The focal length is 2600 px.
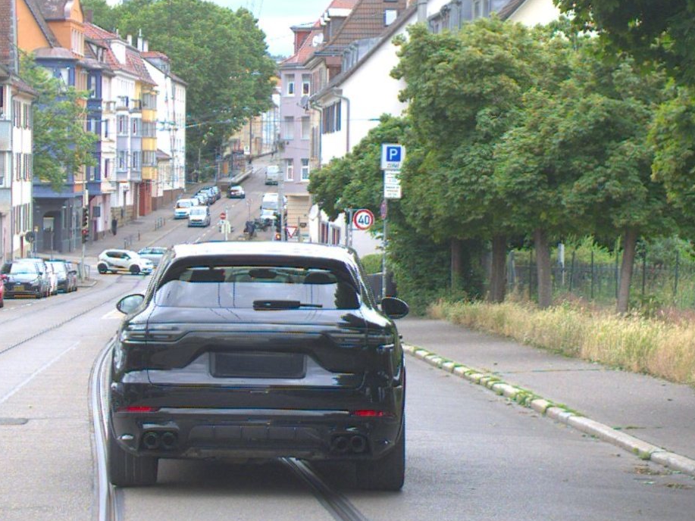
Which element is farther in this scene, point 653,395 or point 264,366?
point 653,395

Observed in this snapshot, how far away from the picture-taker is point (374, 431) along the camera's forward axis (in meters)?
16.1

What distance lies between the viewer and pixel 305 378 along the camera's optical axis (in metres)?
15.9

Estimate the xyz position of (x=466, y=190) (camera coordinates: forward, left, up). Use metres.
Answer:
(49.58, -2.26, 1.32)

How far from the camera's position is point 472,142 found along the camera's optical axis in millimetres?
49326

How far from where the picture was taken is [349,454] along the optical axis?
1629 centimetres

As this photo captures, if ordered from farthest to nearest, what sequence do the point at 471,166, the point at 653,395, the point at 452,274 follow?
the point at 452,274 → the point at 471,166 → the point at 653,395

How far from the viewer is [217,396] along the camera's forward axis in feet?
53.0

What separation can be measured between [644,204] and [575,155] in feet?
4.48

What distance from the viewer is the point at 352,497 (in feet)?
55.2

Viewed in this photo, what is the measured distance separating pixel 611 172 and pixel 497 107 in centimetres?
751

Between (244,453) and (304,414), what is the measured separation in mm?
532

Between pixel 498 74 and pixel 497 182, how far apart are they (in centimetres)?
202

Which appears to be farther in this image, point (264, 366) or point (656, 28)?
point (656, 28)

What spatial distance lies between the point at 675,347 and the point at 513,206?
43.8 ft

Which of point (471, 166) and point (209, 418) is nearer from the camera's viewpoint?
point (209, 418)

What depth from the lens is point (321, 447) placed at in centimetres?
1614

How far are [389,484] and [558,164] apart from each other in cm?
2512

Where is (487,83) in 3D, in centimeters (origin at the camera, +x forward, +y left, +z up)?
(4884, -262, 329)

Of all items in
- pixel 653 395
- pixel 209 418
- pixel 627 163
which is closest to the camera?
pixel 209 418

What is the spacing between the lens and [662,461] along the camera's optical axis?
2257 centimetres

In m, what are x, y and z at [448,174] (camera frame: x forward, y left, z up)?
(51.17, -1.98, 1.68)

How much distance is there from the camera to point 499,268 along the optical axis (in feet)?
220
